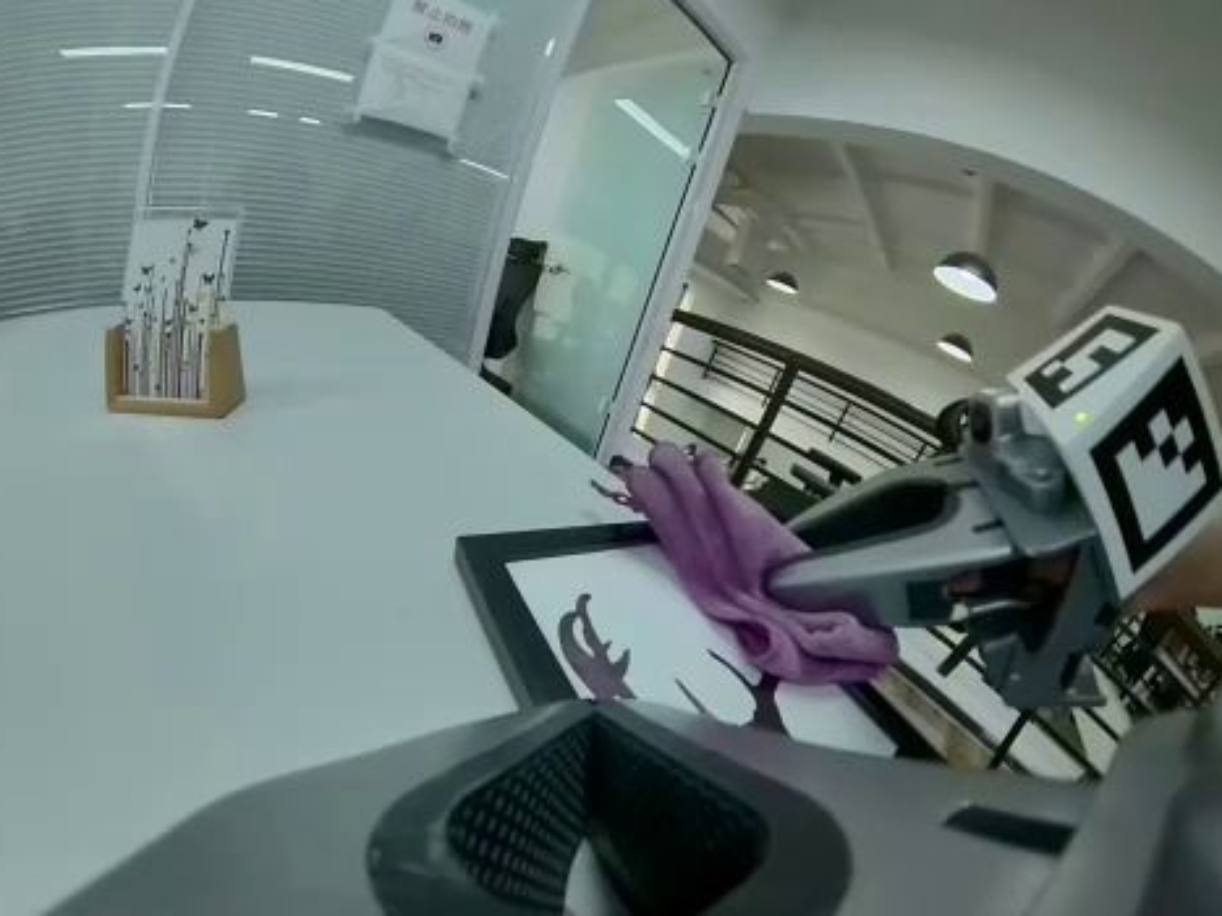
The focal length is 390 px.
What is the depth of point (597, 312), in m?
2.113
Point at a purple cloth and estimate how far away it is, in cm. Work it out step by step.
Pixel: (723, 540)
Edge pixels: (709, 613), (790, 531)
Span in the image = sqrt((790 - 709)**2 + (613 - 531)**2) = 115 px
Real span ~ 5.4 cm
Distance = focal length * real span / span in the image = 390 * 5.4 / 115 = 18.3 cm
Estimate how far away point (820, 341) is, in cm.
389.5
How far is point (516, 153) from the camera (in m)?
1.093
